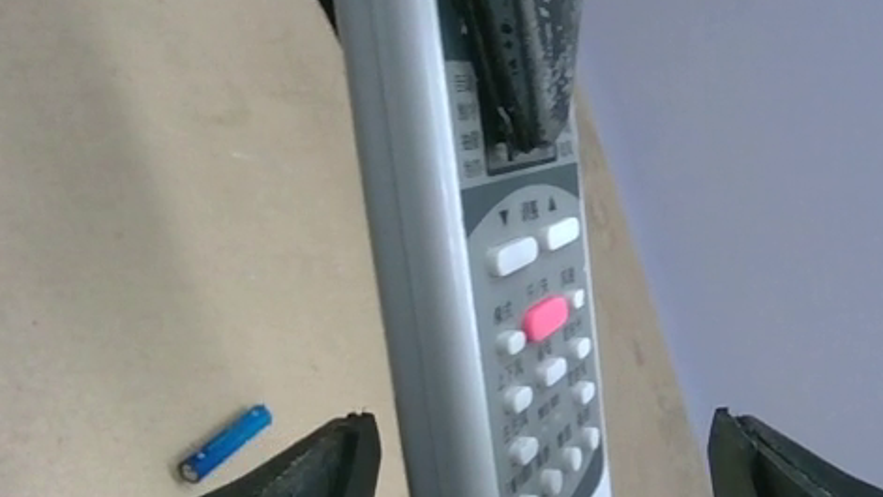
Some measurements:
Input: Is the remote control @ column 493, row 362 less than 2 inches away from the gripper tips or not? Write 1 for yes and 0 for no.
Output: 1
